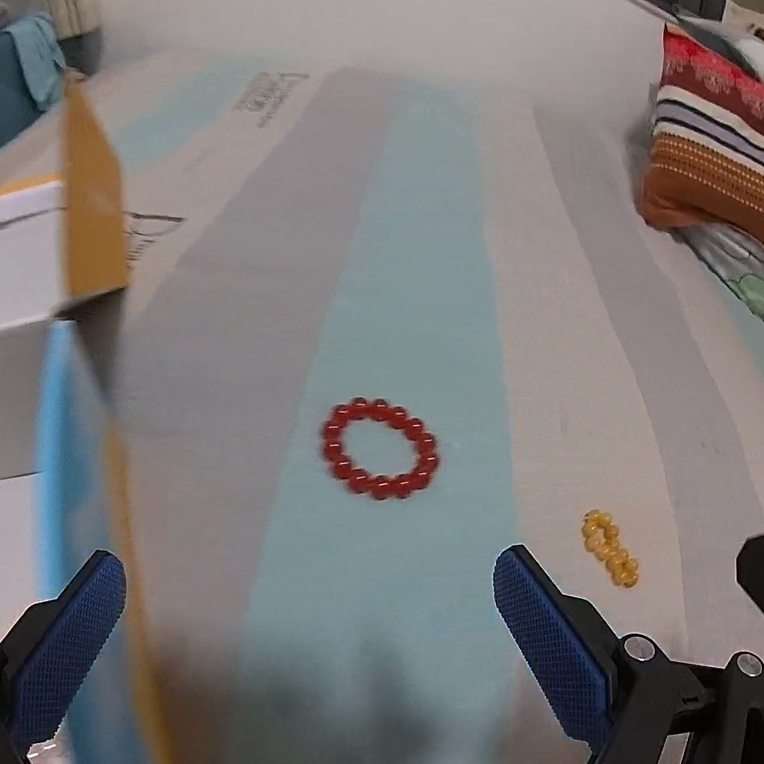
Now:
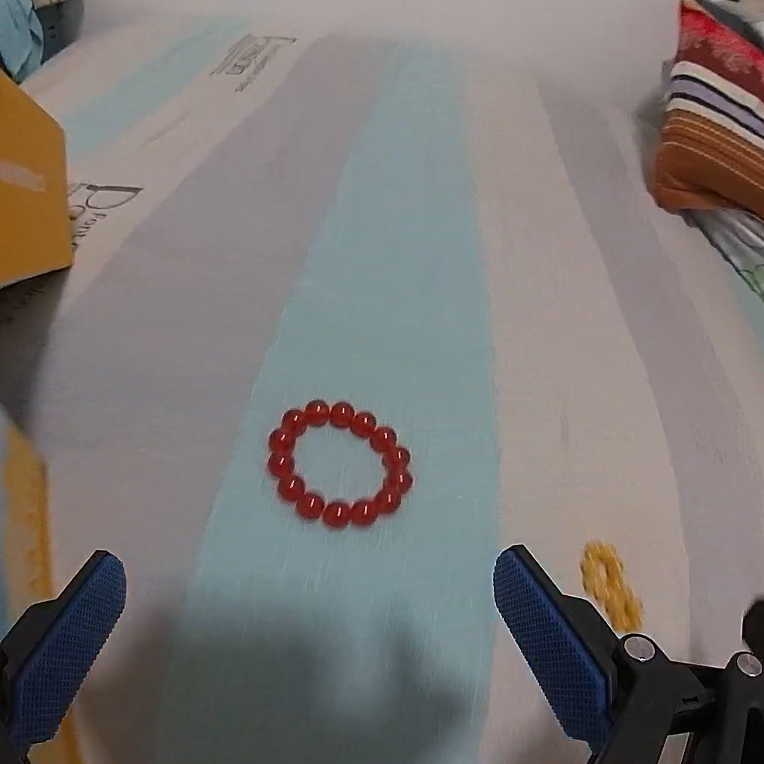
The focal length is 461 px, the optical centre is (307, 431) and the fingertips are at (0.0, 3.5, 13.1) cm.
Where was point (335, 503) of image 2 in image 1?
[379, 478]
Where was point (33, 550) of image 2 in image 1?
[123, 520]
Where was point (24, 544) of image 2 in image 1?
[117, 515]
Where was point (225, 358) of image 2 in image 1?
[278, 364]
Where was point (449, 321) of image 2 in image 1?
[463, 333]
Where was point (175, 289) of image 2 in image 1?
[228, 307]
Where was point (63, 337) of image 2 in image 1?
[130, 347]
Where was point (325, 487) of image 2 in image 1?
[370, 466]
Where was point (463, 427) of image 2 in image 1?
[478, 419]
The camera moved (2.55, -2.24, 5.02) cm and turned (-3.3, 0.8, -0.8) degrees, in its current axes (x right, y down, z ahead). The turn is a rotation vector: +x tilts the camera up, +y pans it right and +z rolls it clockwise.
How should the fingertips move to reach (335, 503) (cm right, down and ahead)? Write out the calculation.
Same point in image 1: (379, 478)
Lens distortion: small
With the camera's turn undone = (379, 478) rotated by (3.3, -0.8, 0.8) degrees = (372, 452)
Disparity in y = 452 − 503 = -51 px
Pixels from centre = 452 − 431 = 21 px
Depth = (focal length × move down − pixels from centre × move ahead) ÷ disparity = (461 × (-2.24) − 21 × 5.02) ÷ (-51) = (-1032.64 − 105.42) ÷ (-51) = -1138.06 ÷ (-51) = 22.3 cm
Right of the camera = (x − centre x) × depth ÷ focal length = (335 − 307) × 22.3 ÷ 461 = 1.4 cm
Down from the camera = (y − centre y) × depth ÷ focal length = (503 − 431) × 22.3 ÷ 461 = 3.5 cm
From the fingertips = (right, down, depth) − fingertips = (1.4, 3.5, 22.3) − (0.0, 3.5, 13.1) = (1.4, 0.0, 9.2) cm
Is that point where the fingertips would close? no
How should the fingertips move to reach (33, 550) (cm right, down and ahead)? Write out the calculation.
Same point in image 1: (123, 520)
Lens distortion: too large to triangulate
Depth by eye ≈ 18.5 cm
Right of the camera ≈ -12.9 cm
Down from the camera ≈ 5.6 cm
From the fingertips = (right, down, depth) − fingertips = (-12.9, 5.6, 18.5) − (0.0, 3.5, 13.1) = (-12.9, 2.1, 5.4) cm
Is that point where the fingertips would close? no
